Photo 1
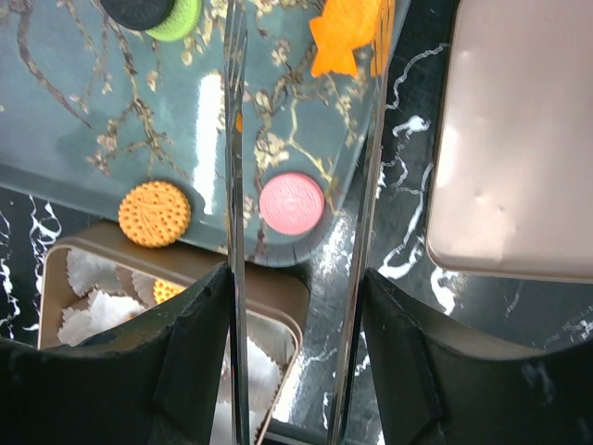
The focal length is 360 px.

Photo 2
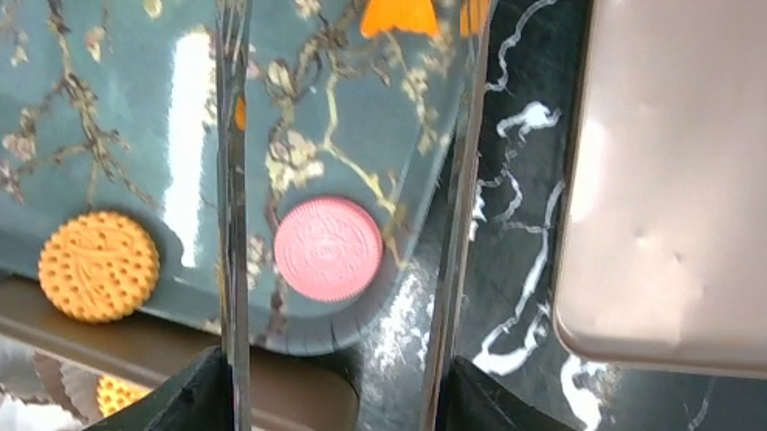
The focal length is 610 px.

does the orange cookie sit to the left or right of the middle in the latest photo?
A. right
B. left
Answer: B.
